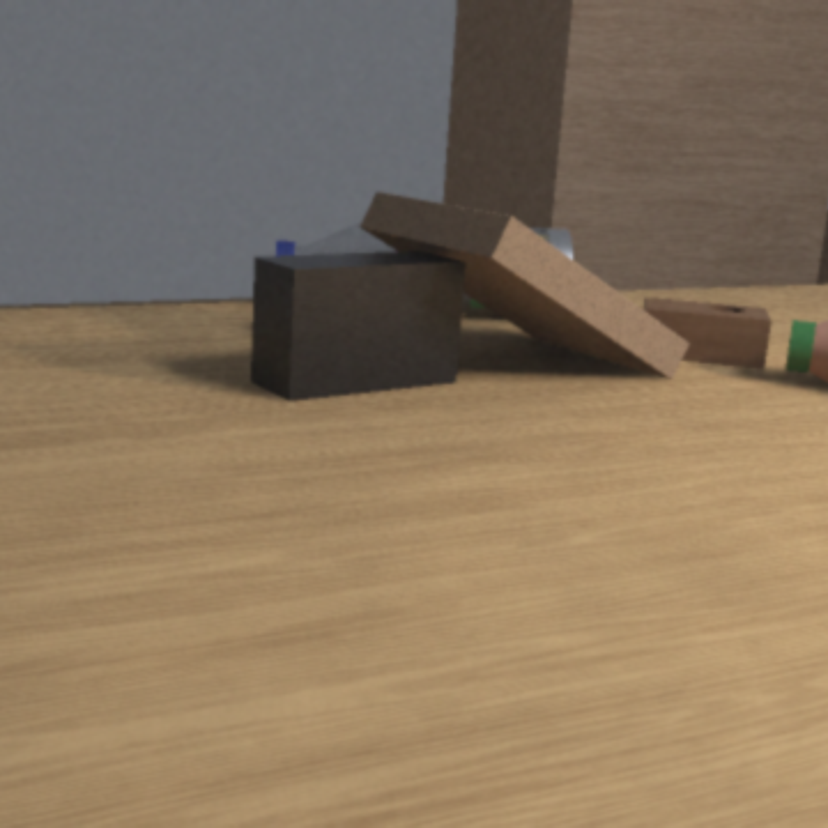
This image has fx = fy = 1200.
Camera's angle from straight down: 75°
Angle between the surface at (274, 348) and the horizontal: 90°
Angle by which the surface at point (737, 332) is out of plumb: 0°
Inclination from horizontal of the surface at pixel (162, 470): 0°
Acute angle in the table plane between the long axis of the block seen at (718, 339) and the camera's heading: 80°
